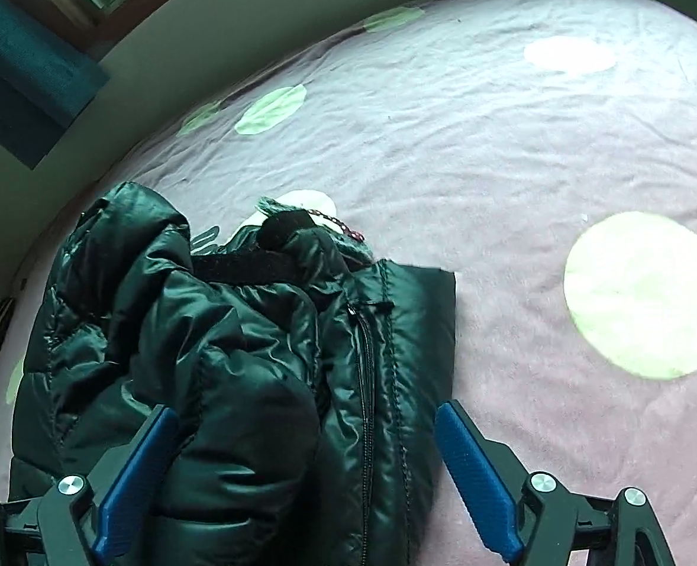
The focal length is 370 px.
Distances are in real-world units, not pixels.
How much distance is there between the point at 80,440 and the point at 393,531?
152 millimetres

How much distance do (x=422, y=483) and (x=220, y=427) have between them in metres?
0.094

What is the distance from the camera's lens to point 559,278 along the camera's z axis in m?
0.199

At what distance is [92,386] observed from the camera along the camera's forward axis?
0.140 meters

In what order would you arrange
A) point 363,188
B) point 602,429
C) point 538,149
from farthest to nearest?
point 363,188
point 538,149
point 602,429

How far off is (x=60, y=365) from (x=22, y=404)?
4.5 cm

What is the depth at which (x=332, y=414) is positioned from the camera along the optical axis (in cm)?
14.7

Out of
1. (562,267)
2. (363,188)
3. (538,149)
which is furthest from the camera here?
(363,188)

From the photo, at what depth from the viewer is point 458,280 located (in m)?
0.229

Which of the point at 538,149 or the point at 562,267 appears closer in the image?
the point at 562,267

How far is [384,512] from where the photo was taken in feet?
0.426

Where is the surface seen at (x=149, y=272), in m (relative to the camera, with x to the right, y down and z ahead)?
(-0.089, -0.006, 0.148)

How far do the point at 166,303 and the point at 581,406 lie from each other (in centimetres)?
20.7

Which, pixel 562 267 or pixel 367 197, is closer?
pixel 562 267

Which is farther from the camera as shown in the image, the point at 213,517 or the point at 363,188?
the point at 363,188

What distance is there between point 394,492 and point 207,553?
8.0 centimetres

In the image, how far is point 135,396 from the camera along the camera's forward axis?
13.7 cm

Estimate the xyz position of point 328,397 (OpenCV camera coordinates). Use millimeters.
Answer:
(-8, 50, 154)

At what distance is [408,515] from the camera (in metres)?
0.134

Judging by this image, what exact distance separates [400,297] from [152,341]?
0.396ft

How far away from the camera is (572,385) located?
0.164 m

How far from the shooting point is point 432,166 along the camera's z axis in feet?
0.969

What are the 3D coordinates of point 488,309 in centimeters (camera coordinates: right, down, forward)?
(8.5, 1.5, 20.9)
